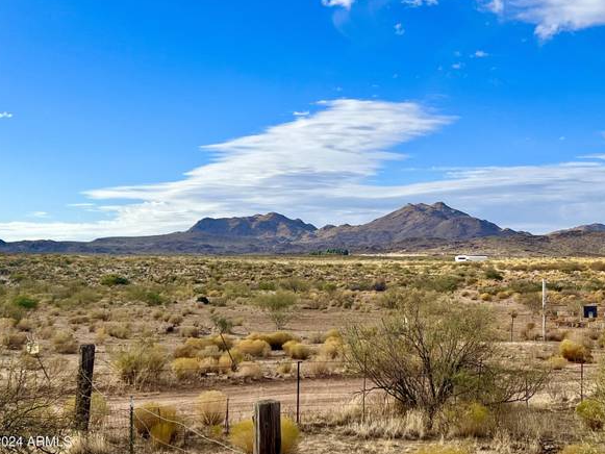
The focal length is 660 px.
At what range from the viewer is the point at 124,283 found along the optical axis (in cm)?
6146

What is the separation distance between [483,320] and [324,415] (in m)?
4.43

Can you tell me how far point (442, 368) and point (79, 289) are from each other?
4045 cm

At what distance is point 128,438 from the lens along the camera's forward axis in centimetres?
1334

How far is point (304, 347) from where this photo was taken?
2630 centimetres

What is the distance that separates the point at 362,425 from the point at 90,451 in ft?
19.6

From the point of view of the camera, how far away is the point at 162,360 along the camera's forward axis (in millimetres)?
20848

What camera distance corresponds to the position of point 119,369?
65.4ft

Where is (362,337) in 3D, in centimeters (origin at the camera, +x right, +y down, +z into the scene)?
(147, 271, 1606)

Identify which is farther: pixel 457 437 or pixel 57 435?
pixel 457 437

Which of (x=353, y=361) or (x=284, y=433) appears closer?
(x=284, y=433)

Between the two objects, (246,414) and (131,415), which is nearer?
(131,415)

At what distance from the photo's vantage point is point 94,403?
46.5 feet

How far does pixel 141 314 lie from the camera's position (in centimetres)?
3933

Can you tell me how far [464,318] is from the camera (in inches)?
594

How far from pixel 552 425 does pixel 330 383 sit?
7647 millimetres

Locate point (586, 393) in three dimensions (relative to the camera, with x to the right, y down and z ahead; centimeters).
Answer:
(800, 467, 1850)

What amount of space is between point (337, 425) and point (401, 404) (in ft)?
5.26

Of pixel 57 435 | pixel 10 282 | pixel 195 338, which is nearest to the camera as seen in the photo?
pixel 57 435

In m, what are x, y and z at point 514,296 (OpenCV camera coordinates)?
(17.75, 5.79, 55.01)

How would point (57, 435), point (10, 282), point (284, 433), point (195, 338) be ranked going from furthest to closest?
1. point (10, 282)
2. point (195, 338)
3. point (284, 433)
4. point (57, 435)

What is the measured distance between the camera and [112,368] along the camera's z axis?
20322mm

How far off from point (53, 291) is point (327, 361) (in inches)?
1296
